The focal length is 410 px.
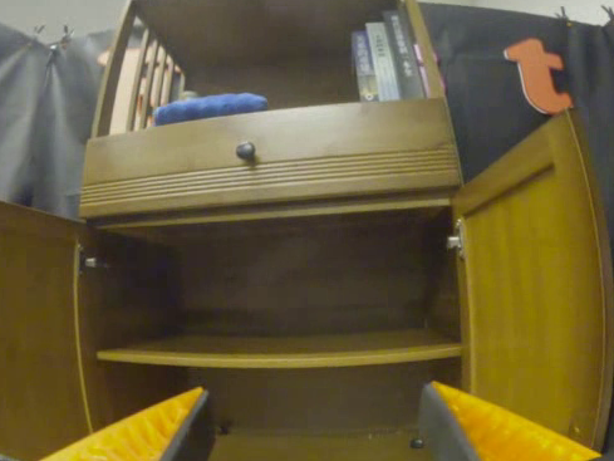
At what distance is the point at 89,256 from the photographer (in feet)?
1.723

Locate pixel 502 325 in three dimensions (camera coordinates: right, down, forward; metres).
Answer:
(0.204, 0.113, 0.372)

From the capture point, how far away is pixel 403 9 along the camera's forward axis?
0.659m

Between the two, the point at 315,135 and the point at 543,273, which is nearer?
the point at 543,273

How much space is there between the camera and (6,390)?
328 mm

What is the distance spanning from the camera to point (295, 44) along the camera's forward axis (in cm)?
91.4

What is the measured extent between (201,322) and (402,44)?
0.758 meters

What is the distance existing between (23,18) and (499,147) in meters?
2.861

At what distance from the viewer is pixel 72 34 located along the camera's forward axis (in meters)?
1.072

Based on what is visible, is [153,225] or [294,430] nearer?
[153,225]

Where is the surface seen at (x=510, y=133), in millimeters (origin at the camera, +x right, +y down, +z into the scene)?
(518, -278, 902)

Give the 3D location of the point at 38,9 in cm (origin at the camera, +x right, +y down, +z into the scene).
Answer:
(-173.2, -160.3, 176.5)

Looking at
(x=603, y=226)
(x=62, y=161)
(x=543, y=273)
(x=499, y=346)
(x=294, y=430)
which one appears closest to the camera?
(x=603, y=226)

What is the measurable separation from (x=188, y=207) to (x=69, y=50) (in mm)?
1014

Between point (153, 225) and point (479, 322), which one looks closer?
point (479, 322)

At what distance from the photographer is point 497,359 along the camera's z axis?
0.381 meters

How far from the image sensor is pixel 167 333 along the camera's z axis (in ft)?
2.402

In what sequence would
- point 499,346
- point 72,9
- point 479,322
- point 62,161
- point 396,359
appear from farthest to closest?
point 72,9
point 62,161
point 396,359
point 479,322
point 499,346

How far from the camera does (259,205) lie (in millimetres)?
525

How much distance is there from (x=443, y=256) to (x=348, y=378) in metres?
0.384

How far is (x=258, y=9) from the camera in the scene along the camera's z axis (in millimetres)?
785

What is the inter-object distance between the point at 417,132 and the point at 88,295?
52.9 centimetres

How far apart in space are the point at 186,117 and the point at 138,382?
1.630ft
